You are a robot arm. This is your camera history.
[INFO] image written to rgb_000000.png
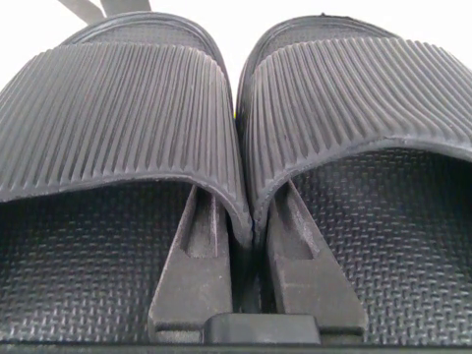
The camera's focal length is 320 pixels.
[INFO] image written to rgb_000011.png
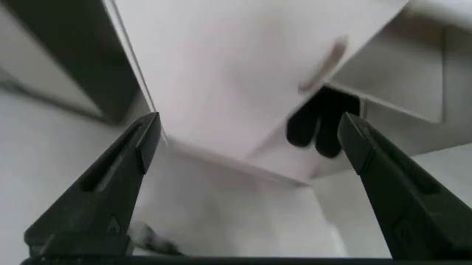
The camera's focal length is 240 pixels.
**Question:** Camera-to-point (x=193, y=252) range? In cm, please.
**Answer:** About 77.0 cm.

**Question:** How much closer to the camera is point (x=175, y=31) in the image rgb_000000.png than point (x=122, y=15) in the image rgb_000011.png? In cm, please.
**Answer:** 21.4 cm.

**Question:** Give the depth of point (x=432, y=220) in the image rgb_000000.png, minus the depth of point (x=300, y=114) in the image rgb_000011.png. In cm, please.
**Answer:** -48.4 cm.

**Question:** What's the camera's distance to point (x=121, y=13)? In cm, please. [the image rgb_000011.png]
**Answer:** About 33.6 cm.

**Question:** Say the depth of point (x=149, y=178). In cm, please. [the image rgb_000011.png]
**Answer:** About 83.2 cm.

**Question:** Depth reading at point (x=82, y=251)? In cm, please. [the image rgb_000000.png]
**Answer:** About 9.9 cm.

